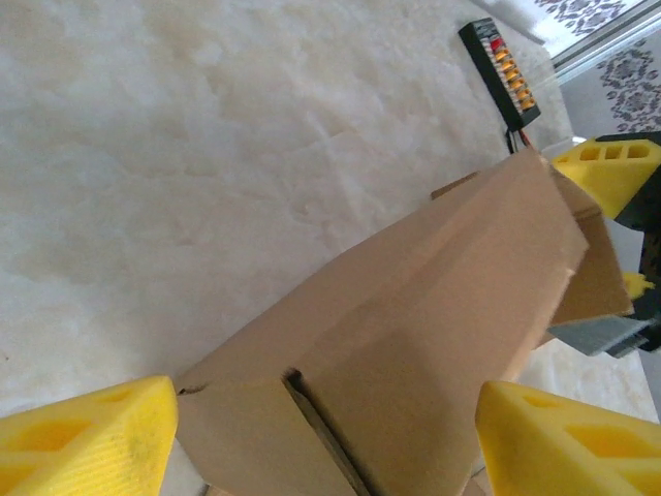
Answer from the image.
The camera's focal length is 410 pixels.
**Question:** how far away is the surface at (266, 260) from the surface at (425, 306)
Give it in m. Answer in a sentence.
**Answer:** The actual distance between the surface at (425, 306) and the surface at (266, 260) is close to 0.160 m.

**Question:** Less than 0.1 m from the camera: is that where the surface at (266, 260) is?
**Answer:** no

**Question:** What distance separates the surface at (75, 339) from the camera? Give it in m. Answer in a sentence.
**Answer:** Relative to the camera, the surface at (75, 339) sits at a depth of 0.190 m.

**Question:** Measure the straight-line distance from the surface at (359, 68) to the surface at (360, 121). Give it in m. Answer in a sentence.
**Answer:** The vector from the surface at (359, 68) to the surface at (360, 121) has a length of 0.057 m.

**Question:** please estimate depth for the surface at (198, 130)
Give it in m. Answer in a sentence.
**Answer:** The z-distance from the camera to the surface at (198, 130) is 0.257 m.

